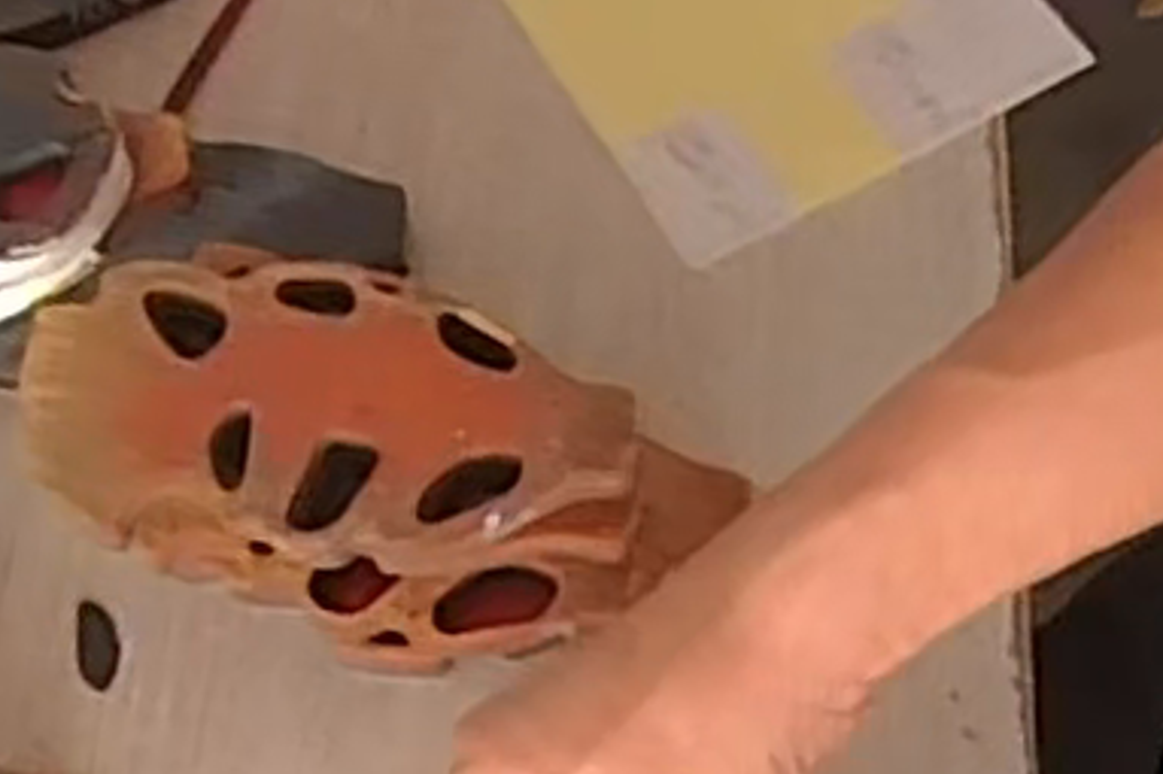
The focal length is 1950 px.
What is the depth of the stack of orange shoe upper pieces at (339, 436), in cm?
69.4
